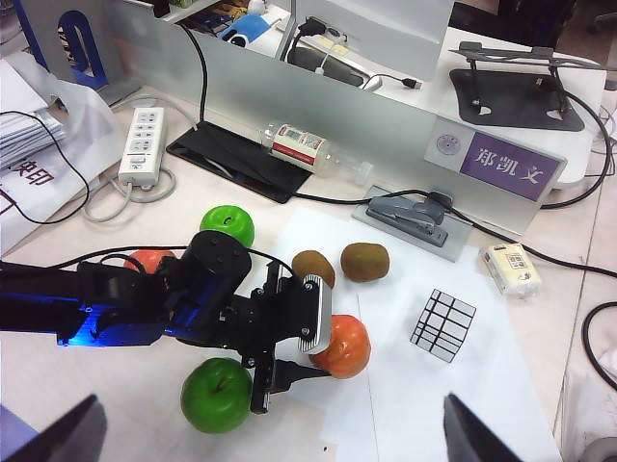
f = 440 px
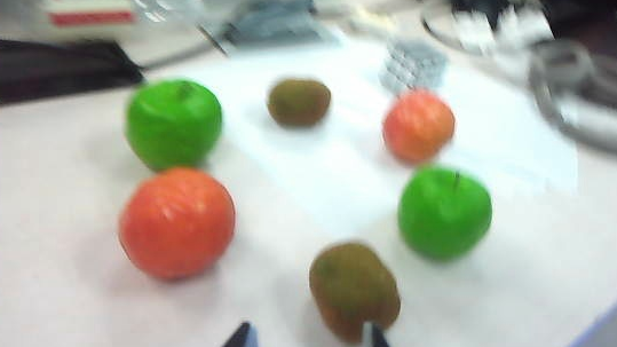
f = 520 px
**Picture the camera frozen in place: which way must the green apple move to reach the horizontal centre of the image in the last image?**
left

